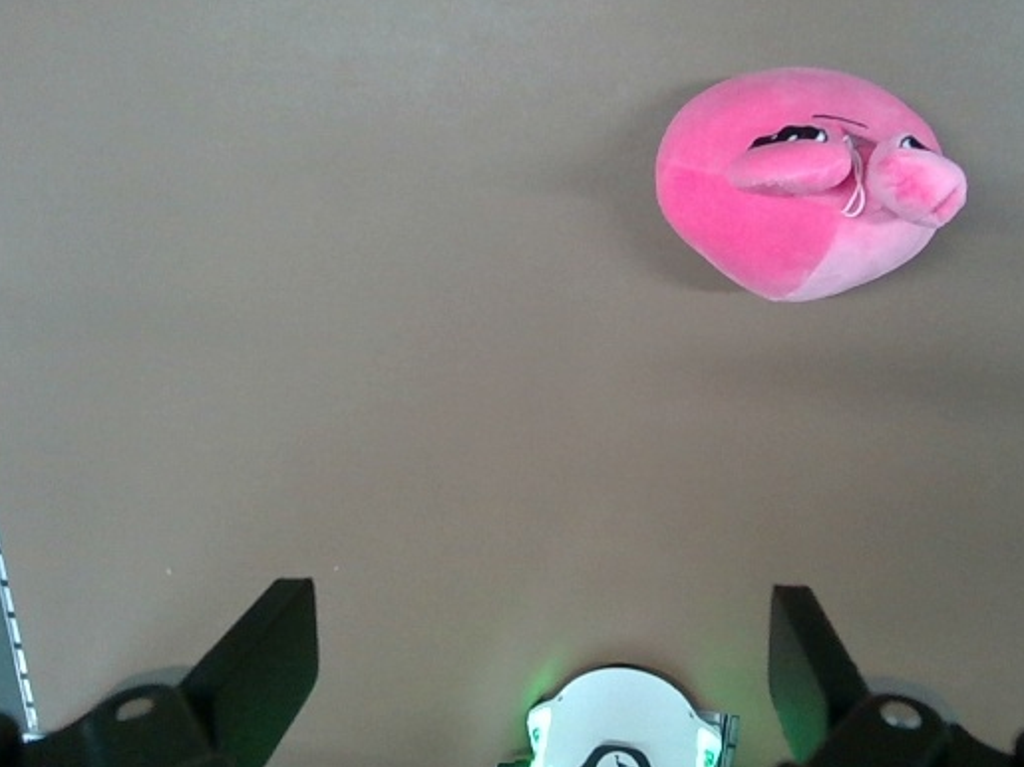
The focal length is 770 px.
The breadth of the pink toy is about 15.9 cm.
